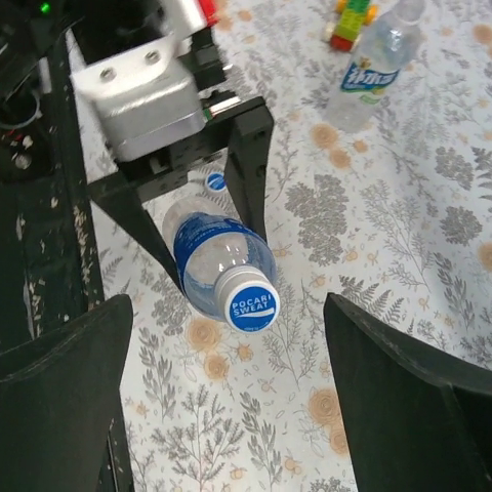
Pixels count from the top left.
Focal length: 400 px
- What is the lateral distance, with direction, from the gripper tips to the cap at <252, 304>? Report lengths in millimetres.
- 12 millimetres right
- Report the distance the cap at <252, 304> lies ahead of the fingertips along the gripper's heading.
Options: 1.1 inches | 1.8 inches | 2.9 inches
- 1.1 inches
